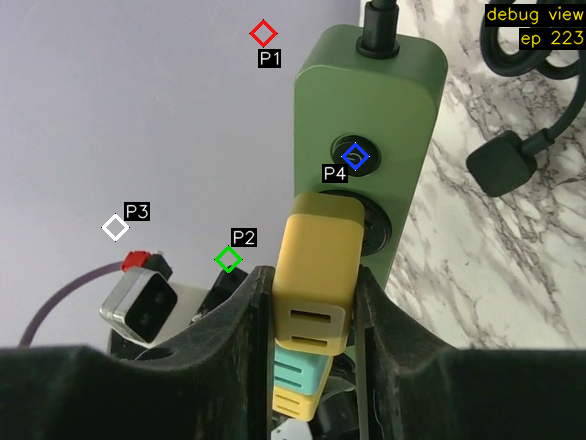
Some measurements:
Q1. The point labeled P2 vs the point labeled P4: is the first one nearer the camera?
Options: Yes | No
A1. No

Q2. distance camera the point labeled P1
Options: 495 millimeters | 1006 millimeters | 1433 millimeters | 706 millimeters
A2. 495 millimeters

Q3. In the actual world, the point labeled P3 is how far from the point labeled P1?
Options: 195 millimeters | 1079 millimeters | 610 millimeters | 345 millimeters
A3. 345 millimeters

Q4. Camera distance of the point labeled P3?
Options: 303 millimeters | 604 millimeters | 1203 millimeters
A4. 604 millimeters

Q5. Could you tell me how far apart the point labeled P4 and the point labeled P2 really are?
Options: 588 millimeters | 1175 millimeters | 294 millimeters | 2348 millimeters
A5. 588 millimeters

